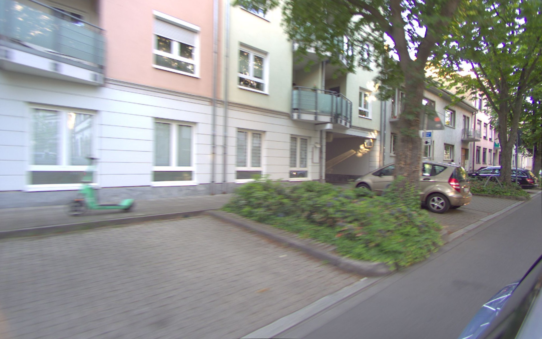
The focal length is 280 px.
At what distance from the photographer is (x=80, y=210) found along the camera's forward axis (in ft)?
18.3

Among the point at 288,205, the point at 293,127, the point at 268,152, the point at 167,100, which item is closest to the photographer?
the point at 288,205

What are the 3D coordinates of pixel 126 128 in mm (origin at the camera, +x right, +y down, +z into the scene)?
(-3944, -1001, 7834)

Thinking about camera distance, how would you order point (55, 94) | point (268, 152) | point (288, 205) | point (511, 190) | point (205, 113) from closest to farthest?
point (288, 205)
point (55, 94)
point (205, 113)
point (268, 152)
point (511, 190)

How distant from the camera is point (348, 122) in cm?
1415

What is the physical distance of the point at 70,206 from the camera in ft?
18.7

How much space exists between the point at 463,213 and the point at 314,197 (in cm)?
595

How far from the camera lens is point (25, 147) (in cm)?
646

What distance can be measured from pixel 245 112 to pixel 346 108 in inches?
218

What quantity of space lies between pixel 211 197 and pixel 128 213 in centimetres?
303

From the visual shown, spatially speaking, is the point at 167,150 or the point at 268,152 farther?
the point at 268,152

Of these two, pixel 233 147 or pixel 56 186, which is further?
pixel 233 147

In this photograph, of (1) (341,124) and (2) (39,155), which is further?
(1) (341,124)

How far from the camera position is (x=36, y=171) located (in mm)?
6705

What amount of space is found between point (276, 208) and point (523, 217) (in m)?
7.59

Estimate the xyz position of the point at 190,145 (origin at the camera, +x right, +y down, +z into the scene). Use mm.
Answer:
(-2552, -660, 9371)

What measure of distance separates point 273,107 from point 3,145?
8258 mm

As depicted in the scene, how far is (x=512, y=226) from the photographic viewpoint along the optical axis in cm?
695

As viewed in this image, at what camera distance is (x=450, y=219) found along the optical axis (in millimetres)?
7740

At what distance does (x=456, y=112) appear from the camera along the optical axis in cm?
2725

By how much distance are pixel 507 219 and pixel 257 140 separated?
829cm

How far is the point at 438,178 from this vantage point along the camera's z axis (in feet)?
29.0

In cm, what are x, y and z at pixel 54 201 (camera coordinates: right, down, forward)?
(-515, 82, 678)
